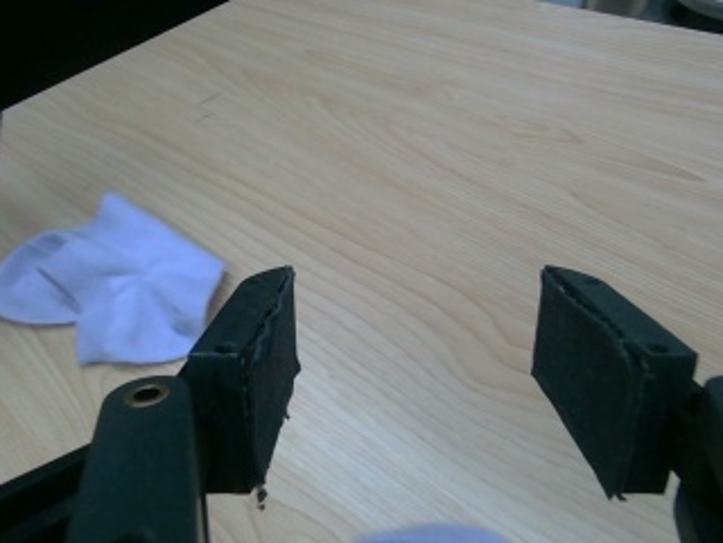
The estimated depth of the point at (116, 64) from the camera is 456 mm.
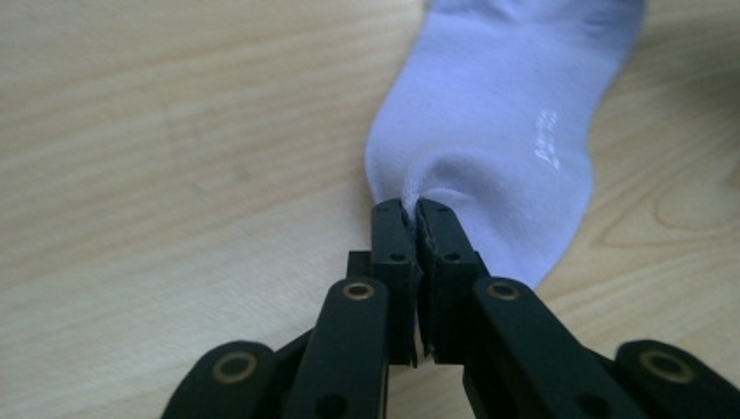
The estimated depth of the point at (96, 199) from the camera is 127 mm.
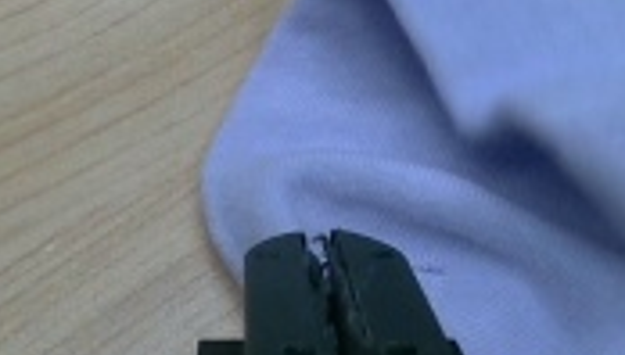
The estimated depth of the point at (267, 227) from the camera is 103 mm.
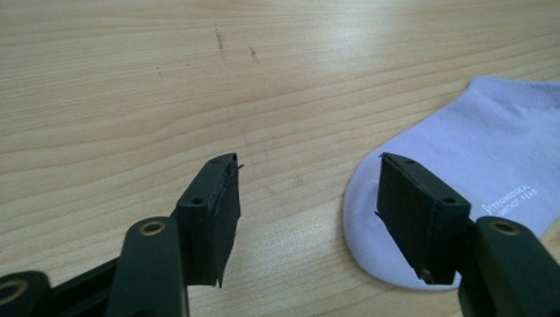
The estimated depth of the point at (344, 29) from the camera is 219 mm.
